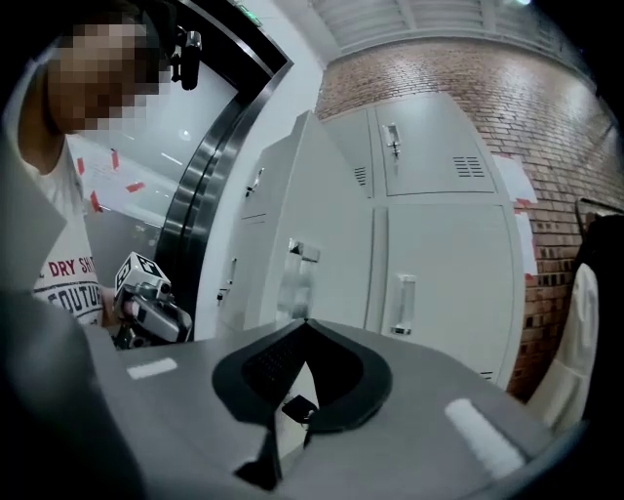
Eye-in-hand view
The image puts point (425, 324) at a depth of 8.1 in.
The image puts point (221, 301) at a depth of 22.1 in.
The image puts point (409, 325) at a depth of 8.7 in.
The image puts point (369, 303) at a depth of 10.8 in.
